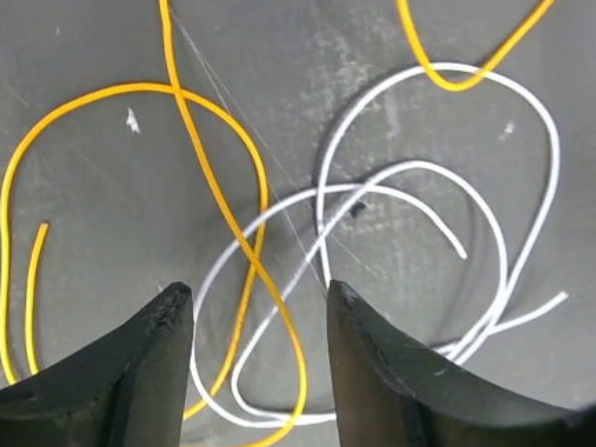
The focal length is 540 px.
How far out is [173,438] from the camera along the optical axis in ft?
0.381

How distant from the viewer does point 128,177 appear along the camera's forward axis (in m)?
0.148

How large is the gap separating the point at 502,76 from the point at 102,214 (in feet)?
0.405

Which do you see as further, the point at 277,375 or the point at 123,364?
the point at 277,375

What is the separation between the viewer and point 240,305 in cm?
17.1

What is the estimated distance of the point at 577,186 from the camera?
186 millimetres

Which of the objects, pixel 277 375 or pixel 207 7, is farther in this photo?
pixel 277 375

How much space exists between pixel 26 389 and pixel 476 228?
0.147 meters

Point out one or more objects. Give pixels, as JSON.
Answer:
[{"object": "white cable", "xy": [555, 177]}, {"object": "orange cable", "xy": [131, 88]}]

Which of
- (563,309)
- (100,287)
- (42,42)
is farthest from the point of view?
(563,309)

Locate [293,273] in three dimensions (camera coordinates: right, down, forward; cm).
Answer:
(-0.2, 1.6, 17.2)

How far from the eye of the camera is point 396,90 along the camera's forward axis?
158 mm

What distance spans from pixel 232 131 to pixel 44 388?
0.303 ft

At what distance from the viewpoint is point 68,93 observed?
0.445ft

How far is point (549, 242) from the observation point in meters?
0.192

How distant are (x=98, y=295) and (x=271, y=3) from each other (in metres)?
0.097

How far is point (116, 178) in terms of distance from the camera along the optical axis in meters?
0.147

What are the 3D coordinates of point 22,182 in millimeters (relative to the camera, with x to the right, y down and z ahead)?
(-75, -11, 141)
